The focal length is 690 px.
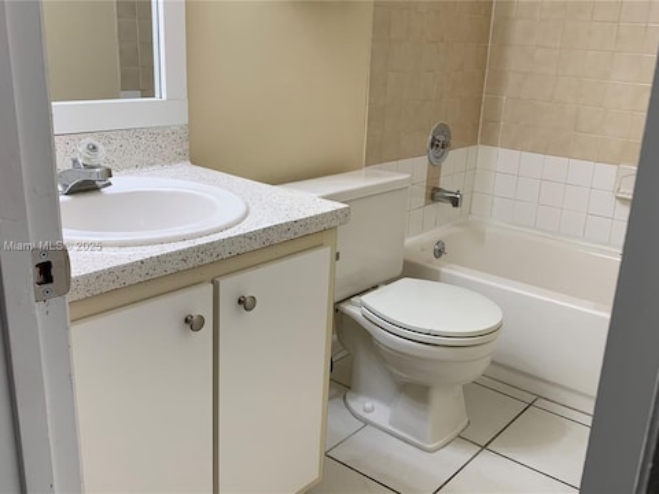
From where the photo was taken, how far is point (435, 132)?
2.81 m

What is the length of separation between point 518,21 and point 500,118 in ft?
1.37

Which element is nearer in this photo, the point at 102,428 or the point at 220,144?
the point at 102,428

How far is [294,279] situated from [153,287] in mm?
365

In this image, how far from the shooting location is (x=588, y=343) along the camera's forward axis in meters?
2.31

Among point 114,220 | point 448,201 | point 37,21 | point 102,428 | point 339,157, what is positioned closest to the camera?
point 37,21

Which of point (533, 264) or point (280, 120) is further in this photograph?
point (533, 264)

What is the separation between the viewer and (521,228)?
3.08 meters

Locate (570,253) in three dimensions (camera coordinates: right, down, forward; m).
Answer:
(1.03, 0.03, 2.90)

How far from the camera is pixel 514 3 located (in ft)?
9.50

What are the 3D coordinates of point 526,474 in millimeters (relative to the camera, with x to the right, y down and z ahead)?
(583, 673, 2011)

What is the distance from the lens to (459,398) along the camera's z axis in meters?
2.20

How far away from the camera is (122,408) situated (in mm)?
1264

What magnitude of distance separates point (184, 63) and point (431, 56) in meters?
1.21

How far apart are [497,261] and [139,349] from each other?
2131 mm

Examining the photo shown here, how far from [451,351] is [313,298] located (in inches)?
21.8

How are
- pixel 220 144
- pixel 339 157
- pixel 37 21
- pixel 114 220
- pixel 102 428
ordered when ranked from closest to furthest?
pixel 37 21 → pixel 102 428 → pixel 114 220 → pixel 220 144 → pixel 339 157

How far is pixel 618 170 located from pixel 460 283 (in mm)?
839

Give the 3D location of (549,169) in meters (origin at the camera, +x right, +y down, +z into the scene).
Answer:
(0.96, -0.34, 2.96)

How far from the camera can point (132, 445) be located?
51.3 inches

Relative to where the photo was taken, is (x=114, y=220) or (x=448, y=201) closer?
(x=114, y=220)

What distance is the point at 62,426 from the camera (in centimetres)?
79

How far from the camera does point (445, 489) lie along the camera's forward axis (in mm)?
1938
